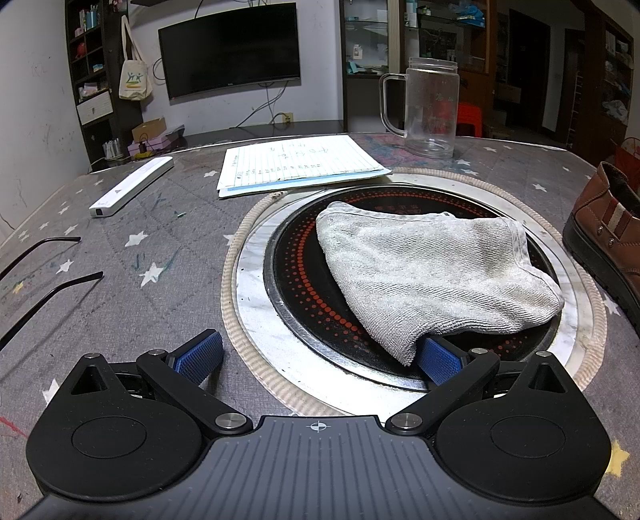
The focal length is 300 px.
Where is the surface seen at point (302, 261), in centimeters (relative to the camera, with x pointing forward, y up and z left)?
(21.4, 0.2, 1.1)

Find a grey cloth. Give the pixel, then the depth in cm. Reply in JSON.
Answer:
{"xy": [432, 272], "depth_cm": 18.5}

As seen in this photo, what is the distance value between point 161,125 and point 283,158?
2.121m

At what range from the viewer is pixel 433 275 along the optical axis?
18.3 cm

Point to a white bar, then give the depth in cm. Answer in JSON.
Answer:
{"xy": [130, 186], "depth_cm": 31.6}

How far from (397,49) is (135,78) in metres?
1.856

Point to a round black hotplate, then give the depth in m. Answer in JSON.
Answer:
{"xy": [304, 288], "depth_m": 0.192}

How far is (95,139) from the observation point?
5.618 ft

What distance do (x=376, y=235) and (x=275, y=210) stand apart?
4.23 inches

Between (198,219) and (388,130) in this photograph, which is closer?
(198,219)

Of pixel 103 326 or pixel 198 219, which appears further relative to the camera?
pixel 198 219

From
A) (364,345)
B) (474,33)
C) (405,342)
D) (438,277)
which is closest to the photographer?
(405,342)

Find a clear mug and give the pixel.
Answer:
(430,108)

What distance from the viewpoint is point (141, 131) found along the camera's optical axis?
1780 mm

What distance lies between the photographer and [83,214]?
0.305 metres

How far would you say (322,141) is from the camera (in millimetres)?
416

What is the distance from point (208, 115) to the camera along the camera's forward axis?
2.008 metres

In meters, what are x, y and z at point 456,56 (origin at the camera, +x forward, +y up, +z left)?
(1.888, 1.750, -1.173)

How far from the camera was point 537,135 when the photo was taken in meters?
3.361

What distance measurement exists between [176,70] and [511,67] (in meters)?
4.366

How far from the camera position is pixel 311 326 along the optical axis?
0.548 feet
